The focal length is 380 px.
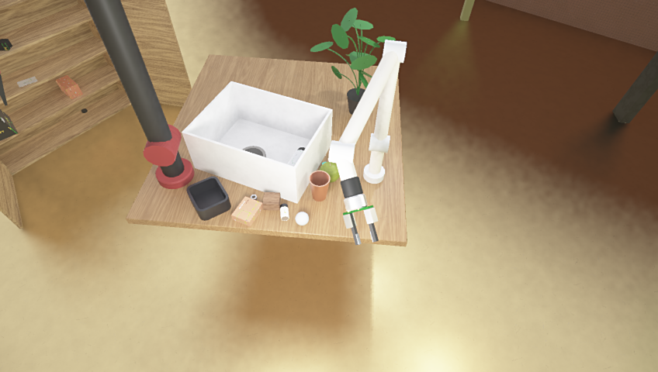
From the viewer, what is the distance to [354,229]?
99.1cm

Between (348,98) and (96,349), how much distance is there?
1.428 m

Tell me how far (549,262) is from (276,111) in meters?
1.481

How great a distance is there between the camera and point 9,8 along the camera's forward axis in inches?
75.22

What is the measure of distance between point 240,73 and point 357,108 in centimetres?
90.6

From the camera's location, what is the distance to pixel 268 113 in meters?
1.441

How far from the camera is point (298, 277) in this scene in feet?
5.785

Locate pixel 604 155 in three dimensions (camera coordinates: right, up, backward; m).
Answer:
(1.672, 0.186, -2.326)

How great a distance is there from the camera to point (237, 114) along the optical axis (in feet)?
4.942

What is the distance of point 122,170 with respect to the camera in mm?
2152

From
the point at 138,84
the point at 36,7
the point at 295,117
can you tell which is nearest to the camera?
the point at 138,84

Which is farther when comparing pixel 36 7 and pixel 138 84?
pixel 36 7

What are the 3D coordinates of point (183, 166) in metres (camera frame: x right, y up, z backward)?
(-0.493, 0.067, -1.296)

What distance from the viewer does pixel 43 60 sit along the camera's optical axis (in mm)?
2129

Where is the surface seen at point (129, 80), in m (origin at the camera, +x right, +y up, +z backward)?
(-0.514, 0.271, -0.985)

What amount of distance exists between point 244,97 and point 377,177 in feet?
1.912

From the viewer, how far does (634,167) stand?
2.270m

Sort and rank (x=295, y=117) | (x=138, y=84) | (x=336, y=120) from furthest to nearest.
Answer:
(x=336, y=120) > (x=295, y=117) > (x=138, y=84)

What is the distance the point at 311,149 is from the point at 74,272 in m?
1.332

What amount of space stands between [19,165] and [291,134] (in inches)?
67.64

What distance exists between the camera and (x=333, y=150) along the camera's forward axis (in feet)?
3.157

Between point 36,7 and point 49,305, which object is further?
point 36,7
